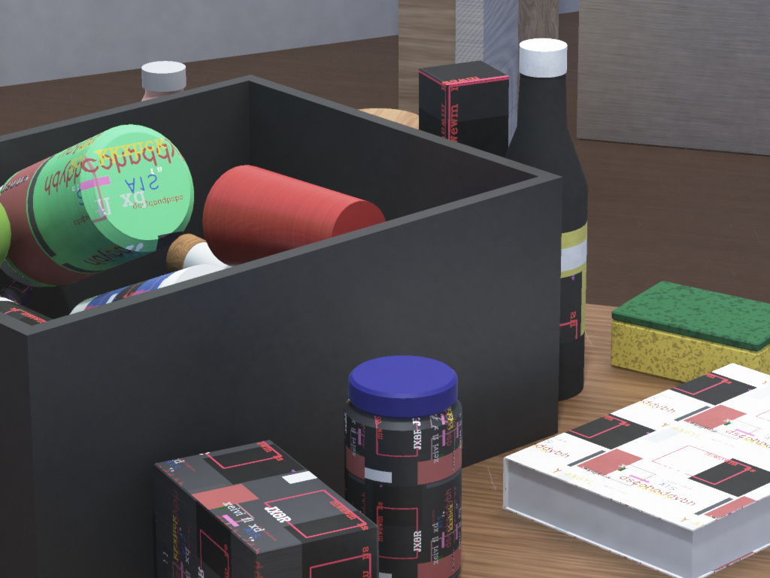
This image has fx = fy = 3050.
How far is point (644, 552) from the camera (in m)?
1.744
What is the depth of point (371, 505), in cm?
168.5
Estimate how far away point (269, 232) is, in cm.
186.8
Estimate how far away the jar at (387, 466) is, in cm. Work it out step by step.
Real span ≈ 6.5 cm
Endpoints: (344, 466), (461, 466)
Span in pixels = 461 − 344 = 117 px
Depth = focal length × real span ÷ span in pixels = 3050 × 6.5 ÷ 117 = 169.4 cm
